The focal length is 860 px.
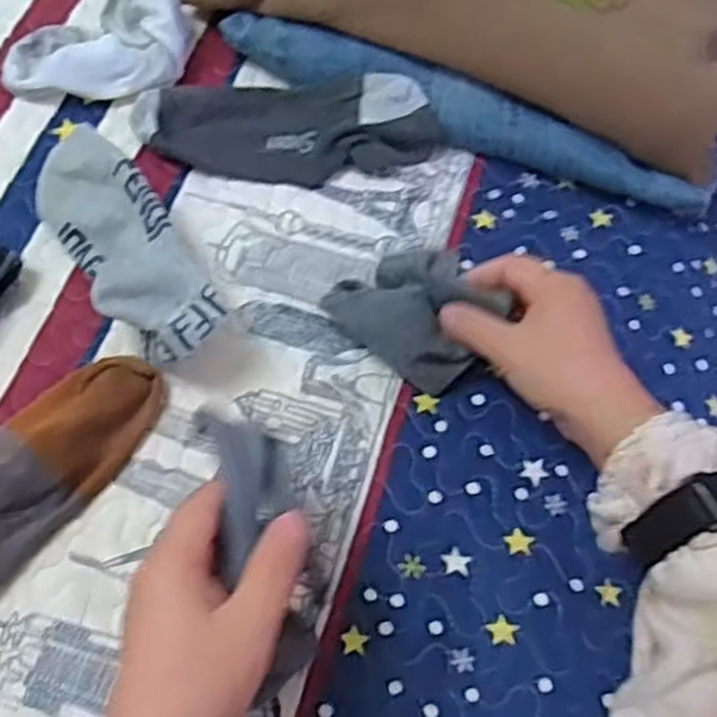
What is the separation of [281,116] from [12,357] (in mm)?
256

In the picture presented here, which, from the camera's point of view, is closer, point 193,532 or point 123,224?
point 193,532

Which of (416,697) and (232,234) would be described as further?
(232,234)

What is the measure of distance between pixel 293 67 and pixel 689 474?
0.378m

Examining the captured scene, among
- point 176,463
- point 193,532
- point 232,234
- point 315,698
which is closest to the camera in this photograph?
point 193,532

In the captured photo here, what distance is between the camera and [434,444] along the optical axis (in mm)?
523

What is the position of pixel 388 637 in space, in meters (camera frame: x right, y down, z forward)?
(0.015, 0.149, 0.468)

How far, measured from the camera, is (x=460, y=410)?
53.6cm

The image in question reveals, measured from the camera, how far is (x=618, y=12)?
0.586m

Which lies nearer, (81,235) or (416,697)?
(416,697)

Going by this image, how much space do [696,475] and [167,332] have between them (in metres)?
0.275

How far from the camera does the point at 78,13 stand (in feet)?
2.164

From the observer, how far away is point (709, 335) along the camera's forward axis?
61.4 cm

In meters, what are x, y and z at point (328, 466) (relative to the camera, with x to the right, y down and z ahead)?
(-0.019, 0.063, 0.508)

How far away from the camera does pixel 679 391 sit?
57.6 cm

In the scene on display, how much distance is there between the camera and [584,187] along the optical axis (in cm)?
62.4

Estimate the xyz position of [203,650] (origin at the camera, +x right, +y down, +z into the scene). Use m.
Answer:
(-0.061, 0.113, 0.328)

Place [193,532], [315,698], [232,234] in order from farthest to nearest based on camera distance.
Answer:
[232,234] → [315,698] → [193,532]

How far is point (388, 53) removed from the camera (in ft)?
1.968

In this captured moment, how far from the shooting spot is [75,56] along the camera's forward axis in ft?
1.964

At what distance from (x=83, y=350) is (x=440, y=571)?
0.827ft

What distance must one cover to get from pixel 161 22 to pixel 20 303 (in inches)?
9.18

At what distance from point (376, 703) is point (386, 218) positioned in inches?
12.09
